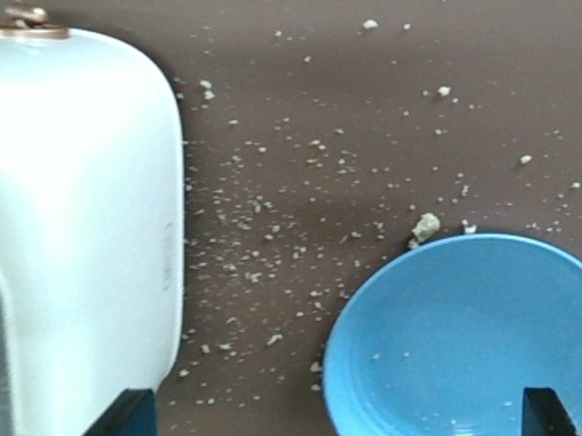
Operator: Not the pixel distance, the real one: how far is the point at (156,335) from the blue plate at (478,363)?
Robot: around 0.208 metres
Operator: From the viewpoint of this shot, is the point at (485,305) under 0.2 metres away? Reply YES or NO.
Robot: NO
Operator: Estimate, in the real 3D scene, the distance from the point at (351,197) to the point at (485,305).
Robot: around 0.112 metres
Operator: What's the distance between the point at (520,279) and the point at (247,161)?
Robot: around 0.185 metres
